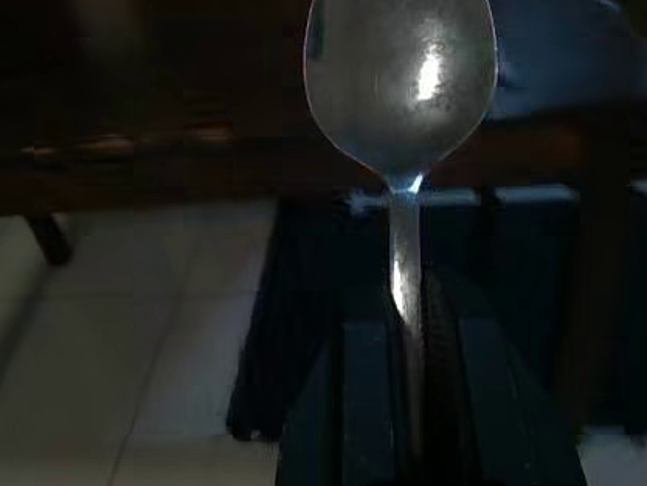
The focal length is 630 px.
- Determine whether the spot at pixel (444, 117) is positioned farther from the camera than the spot at pixel (571, 25). Return a boolean.
- false
- I'd like to know the distance between the spot at pixel (619, 11) and the spot at pixel (486, 100). In millimeters, please.
- roughly 453 millimetres
- Which is nearest the camera out of the spot at pixel (619, 11) and the spot at pixel (486, 100)?
- the spot at pixel (486, 100)
- Estimate depth: the spot at pixel (95, 126). In millimeters, please.
- roughly 467 millimetres
- depth of the spot at pixel (230, 129)
In millimeters, please.
- roughly 434 millimetres
- Tell me how far into the scene the spot at pixel (78, 174) sits, measured from the camera. In millimeters, please.
- roughly 466 millimetres
- how far is the spot at pixel (230, 129) from the spot at pixel (78, 174) in real life
In millimeters, please.
- roughly 125 millimetres
